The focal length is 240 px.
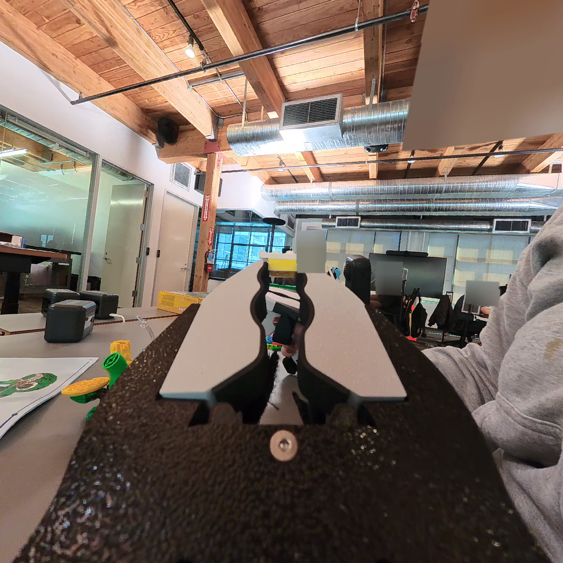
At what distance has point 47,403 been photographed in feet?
0.71

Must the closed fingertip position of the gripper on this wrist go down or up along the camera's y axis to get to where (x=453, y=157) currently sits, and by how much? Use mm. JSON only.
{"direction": "up", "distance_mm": 1928}

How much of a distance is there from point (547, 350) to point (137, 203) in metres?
5.32

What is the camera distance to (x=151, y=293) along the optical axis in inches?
182.16

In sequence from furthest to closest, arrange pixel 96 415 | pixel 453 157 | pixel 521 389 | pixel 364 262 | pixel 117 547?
pixel 453 157
pixel 364 262
pixel 521 389
pixel 96 415
pixel 117 547

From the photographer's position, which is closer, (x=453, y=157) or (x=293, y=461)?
(x=293, y=461)

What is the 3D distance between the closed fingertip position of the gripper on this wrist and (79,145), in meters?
4.64

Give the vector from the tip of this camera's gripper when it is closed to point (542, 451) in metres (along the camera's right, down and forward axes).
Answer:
(0.188, 0.132, 0.027)

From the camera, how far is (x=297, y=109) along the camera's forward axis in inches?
104.30

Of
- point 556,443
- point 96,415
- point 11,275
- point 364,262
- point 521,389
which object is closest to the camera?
point 96,415

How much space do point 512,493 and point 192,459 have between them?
269 millimetres

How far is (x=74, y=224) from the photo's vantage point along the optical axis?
343.7 centimetres

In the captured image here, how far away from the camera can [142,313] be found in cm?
68.9

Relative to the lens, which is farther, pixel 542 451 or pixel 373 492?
pixel 542 451

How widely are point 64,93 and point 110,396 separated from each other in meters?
4.78

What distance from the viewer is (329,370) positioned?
69 millimetres

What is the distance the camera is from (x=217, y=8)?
1.98 meters

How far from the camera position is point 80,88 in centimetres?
314.9

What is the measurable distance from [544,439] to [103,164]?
501.9 cm

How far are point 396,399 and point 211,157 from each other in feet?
15.14

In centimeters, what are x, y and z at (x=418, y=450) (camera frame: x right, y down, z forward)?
(3.0, 3.7, 5.2)

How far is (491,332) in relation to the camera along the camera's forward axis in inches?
12.36

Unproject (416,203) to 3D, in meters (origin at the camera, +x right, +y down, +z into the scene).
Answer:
(2.753, -1.596, 4.806)

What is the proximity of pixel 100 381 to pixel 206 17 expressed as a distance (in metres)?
3.59

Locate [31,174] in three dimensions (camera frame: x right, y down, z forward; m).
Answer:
(-3.151, -1.345, 2.981)

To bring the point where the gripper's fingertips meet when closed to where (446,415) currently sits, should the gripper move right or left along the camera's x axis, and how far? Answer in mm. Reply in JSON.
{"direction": "right", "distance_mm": 40}

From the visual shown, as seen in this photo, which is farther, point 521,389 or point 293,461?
point 521,389
